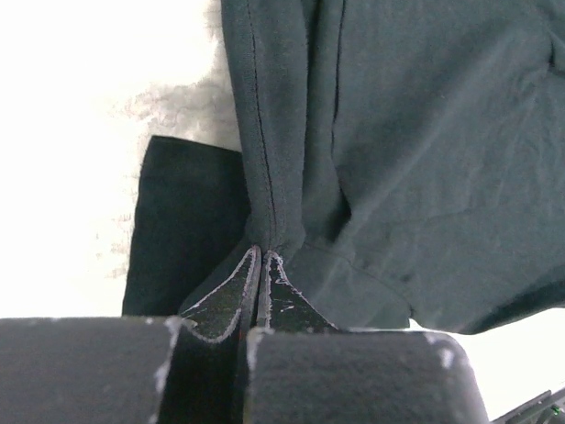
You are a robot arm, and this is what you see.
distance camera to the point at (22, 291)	16.0 cm
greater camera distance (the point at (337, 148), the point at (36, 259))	the point at (337, 148)
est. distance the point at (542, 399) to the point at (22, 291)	67.3 cm
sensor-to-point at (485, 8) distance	23.4 cm
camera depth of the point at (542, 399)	53.1 cm
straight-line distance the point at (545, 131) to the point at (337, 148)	22.9 cm
